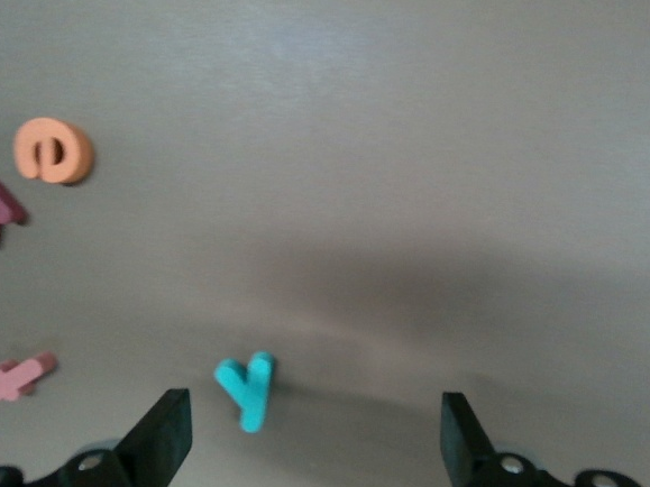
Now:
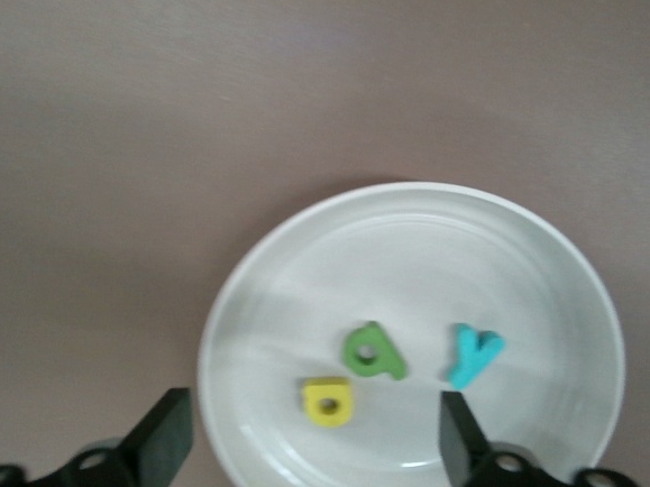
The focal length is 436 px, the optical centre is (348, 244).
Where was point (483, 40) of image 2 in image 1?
out of view
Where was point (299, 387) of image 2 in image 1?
out of view
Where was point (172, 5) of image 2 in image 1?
out of view
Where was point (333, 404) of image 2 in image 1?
out of view
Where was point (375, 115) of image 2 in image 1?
out of view
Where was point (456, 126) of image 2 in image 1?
out of view
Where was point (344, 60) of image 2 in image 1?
out of view
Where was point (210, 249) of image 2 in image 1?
out of view
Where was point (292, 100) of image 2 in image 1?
out of view
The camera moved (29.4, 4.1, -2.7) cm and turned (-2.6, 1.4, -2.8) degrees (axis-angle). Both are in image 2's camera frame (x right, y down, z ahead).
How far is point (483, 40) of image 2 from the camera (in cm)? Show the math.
In image 1: out of view, so can't triangulate
Depth by eye ≈ 19.6 cm
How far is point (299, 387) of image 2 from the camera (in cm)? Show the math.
In image 1: out of view, so can't triangulate
Depth by eye ≈ 22.7 cm
